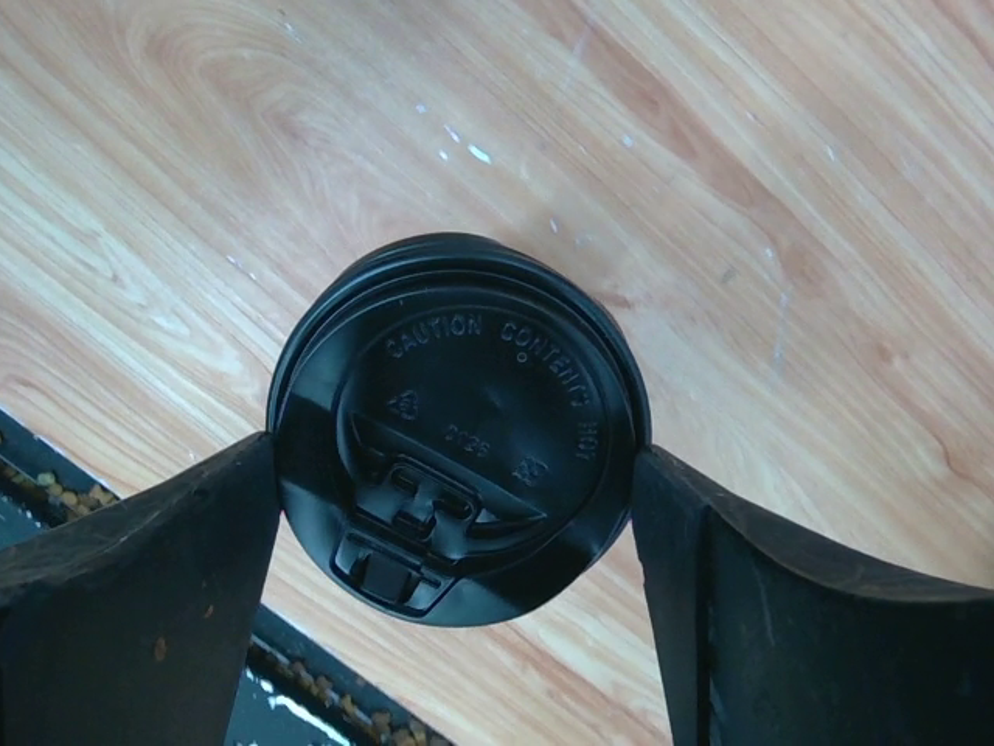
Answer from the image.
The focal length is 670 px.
Planning a pinch grasp: is the black lid narrower than the 20 cm finger gap?
yes
Please tell me the depth of the black lid as seen from the camera. Round it.
It's about 14 cm away.
